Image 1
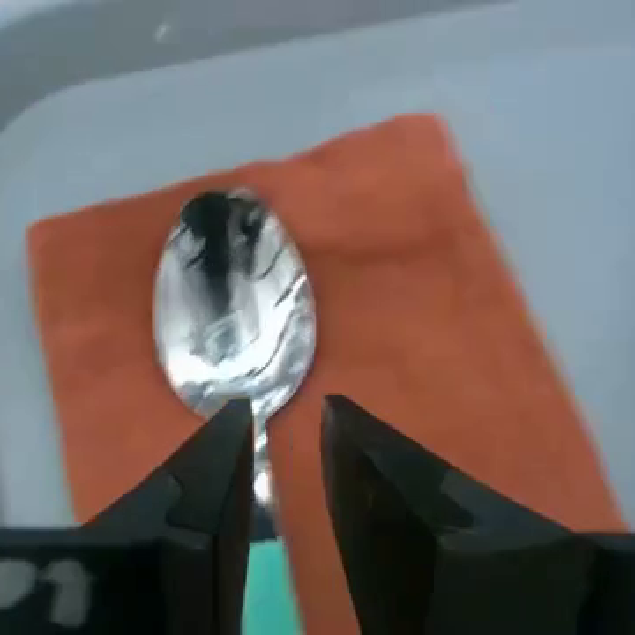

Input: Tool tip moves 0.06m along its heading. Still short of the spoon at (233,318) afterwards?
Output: nope
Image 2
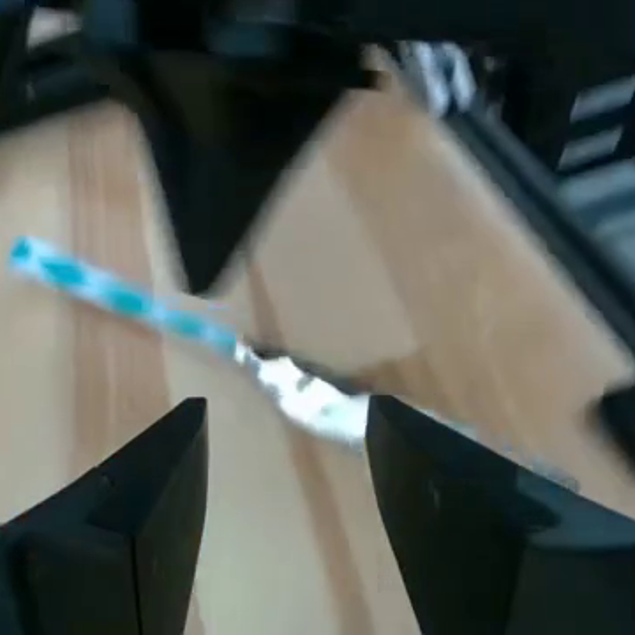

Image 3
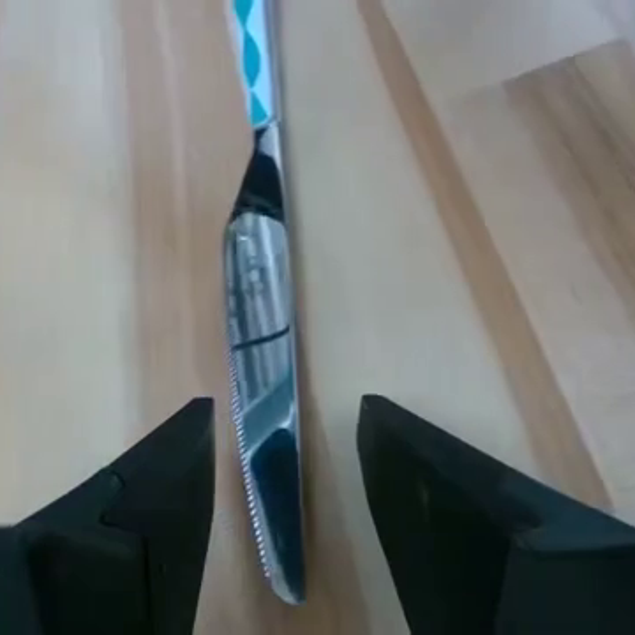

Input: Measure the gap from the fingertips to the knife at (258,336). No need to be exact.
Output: Distance from the fingertips to the knife at (258,336): 0.02m.
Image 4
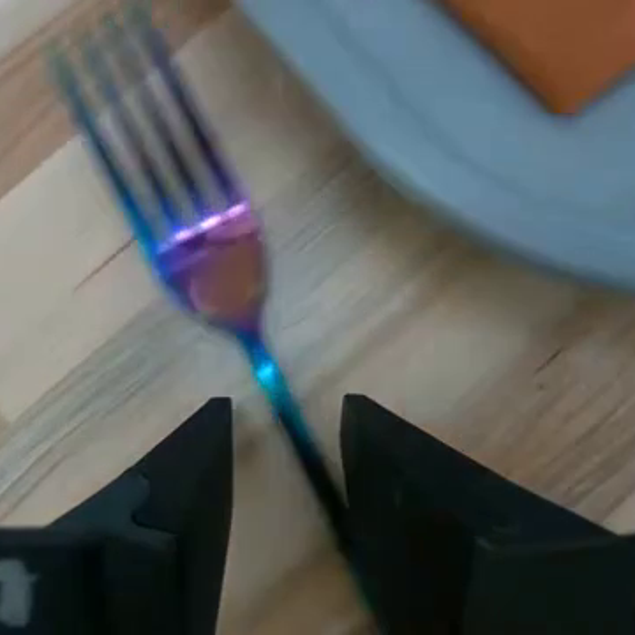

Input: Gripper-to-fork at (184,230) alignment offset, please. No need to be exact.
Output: To aim the arm at the fork at (184,230), jog it 0.02m to the left and 0.03m up.
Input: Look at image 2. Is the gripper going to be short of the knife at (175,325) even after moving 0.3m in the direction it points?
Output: nope
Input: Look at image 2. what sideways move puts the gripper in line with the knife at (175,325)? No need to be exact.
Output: For the fingers to line up with the knife at (175,325), the hand should shift 0.04m to the left.
